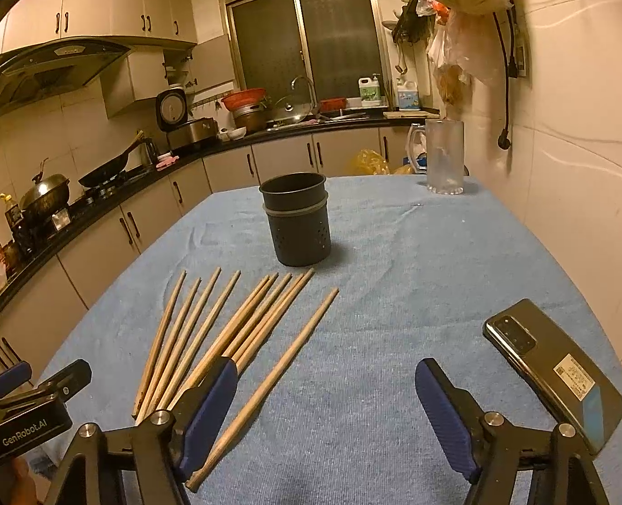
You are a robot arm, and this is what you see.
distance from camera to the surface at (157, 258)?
45.8 cm.
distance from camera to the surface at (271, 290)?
32.2 cm.
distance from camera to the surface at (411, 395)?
17.6 cm.
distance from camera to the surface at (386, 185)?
58.0 cm.
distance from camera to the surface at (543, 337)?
17.4 cm.
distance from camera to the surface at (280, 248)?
34.9 cm.
